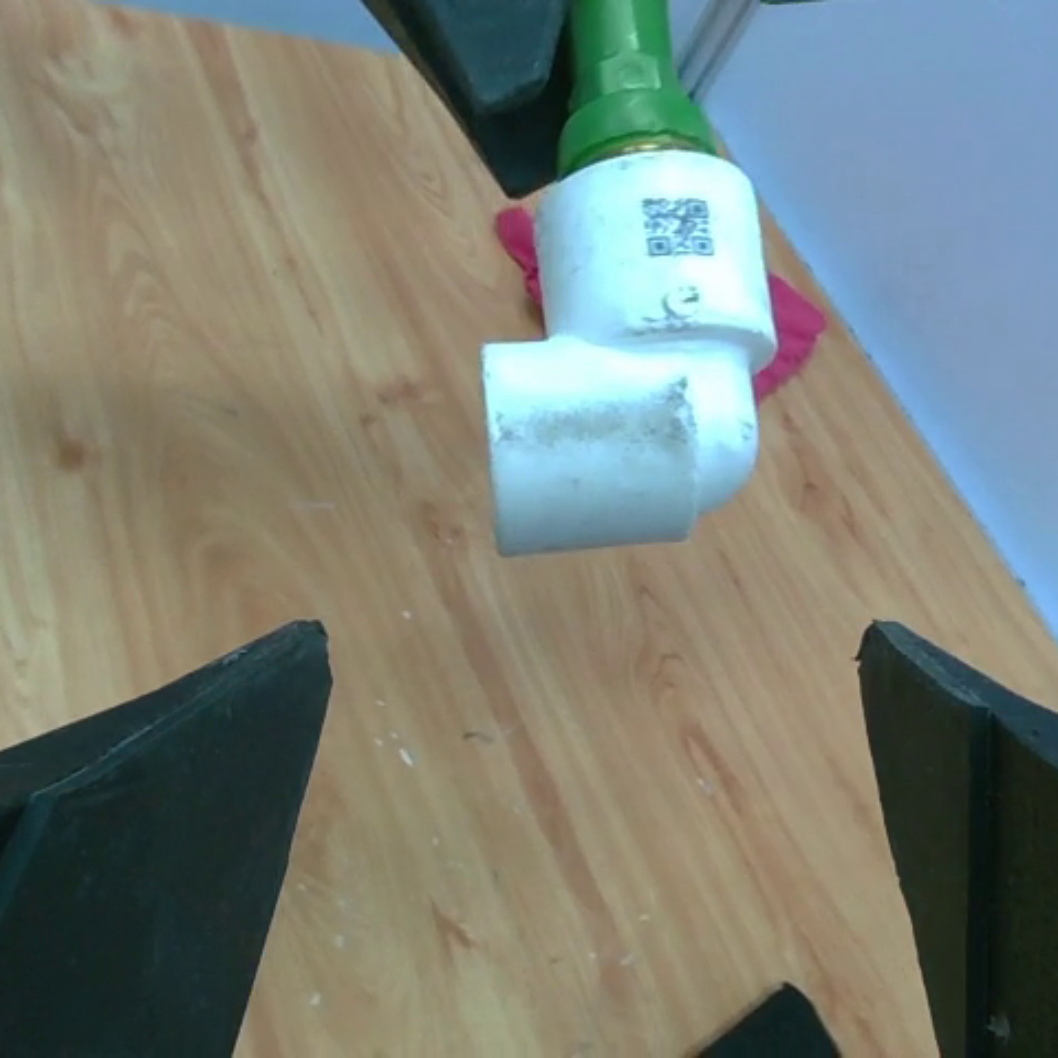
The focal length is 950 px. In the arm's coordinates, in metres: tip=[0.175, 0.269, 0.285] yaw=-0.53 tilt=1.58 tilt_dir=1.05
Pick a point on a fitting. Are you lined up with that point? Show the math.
Fitting: pixel (624, 378)
Going straight down, the gripper lands at: (238, 1025)
Offset right in the image ≈ -0.012 m (measured in the arm's xy plane; from this camera angle, the point appears right of the landing spot)
Offset up in the image ≈ 0.024 m
Image right, in the arm's axes = (cos(yaw), sin(yaw)) = (cos(-0.53), sin(-0.53)) = (0.863, -0.506)
Image up, in the arm's axes = (-sin(yaw), cos(yaw)) = (0.506, 0.863)
Move = offset right × image right + offset up × image up = -0.012 × (0.863, -0.506) + 0.024 × (0.506, 0.863) = (0.002, 0.027) m
Target = tip + move = (0.175, 0.269) + (0.002, 0.027) = (0.177, 0.296) m
Distance to move = √(0.002² + 0.027²) = 0.027 m
Lined up (within 0.02 m)? 0.027 ≥ 0.02, so no
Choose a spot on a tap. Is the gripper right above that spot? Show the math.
Tap: pixel (618, 67)
Going straight down, the gripper lands at: (238, 1025)
Offset right in the image ≈ -0.025 m (measured in the arm's xy plane; from this camera angle, the point appears right of the landing spot)
Offset up in the image ≈ 0.074 m
Image right, in the arm's axes = (cos(yaw), sin(yaw)) = (cos(-0.53), sin(-0.53)) = (0.863, -0.506)
Image up, in the arm's axes = (-sin(yaw), cos(yaw)) = (0.506, 0.863)
Move = offset right × image right + offset up × image up = -0.025 × (0.863, -0.506) + 0.074 × (0.506, 0.863) = (0.016, 0.077) m
Target = tip + move = (0.175, 0.269) + (0.016, 0.077) = (0.191, 0.346) m
Distance to move = √(0.016² + 0.077²) = 0.079 m
Lined up (within 0.02 m)? 0.079 ≥ 0.02, so no
